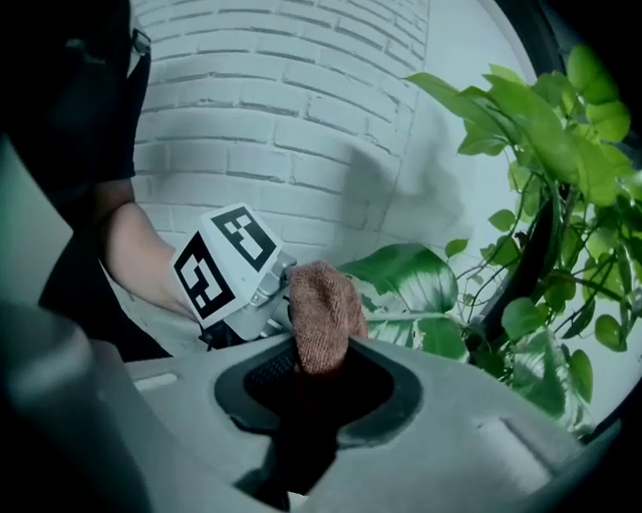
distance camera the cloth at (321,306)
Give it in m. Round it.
Approx. 0.09m.
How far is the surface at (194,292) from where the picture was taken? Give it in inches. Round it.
Approx. 3in.
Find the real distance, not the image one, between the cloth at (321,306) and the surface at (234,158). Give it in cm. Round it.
Approx. 30cm.
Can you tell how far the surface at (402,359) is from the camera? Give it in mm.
Approx. 61mm.
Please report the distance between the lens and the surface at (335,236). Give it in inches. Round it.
Approx. 14in.
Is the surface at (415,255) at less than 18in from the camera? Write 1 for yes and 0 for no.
1
